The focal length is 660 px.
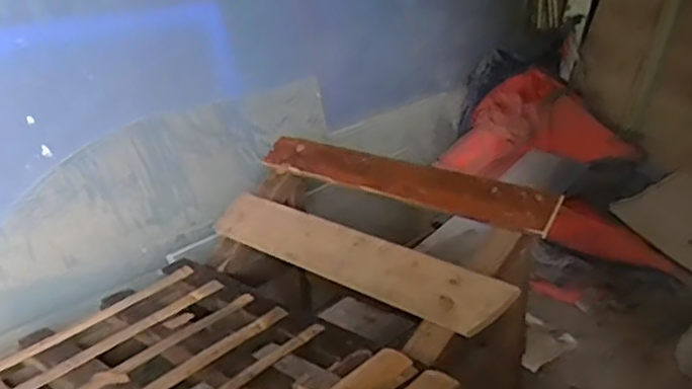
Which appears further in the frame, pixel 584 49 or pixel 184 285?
pixel 584 49

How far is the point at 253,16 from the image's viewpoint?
5.495 ft

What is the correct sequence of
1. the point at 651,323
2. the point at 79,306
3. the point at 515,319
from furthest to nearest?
1. the point at 651,323
2. the point at 79,306
3. the point at 515,319

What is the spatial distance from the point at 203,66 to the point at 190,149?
0.677 feet

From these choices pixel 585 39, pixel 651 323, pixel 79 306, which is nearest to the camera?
pixel 79 306

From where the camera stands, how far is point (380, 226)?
2.036m

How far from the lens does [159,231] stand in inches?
61.71

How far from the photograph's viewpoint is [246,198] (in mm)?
1330

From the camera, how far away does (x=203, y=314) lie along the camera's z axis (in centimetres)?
118.4

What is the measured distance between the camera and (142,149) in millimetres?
1526

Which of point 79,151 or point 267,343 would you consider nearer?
point 267,343

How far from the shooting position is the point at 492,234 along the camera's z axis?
3.758ft

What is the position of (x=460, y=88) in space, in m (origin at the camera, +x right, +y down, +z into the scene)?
(0.383, -0.352, 2.199)

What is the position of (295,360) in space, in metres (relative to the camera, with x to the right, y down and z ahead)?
(-0.076, 0.251, 1.001)

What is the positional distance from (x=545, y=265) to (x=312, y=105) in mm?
789

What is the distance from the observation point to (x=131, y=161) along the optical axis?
4.922 feet

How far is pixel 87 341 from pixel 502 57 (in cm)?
165.2

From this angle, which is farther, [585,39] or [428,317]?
[585,39]

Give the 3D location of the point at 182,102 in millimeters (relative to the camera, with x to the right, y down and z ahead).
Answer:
(-394, -221, 1593)

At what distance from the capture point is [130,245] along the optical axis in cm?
151.2

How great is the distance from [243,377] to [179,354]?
167 millimetres

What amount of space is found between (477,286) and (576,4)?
1390 millimetres

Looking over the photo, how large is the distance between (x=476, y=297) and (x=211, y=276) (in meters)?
0.501
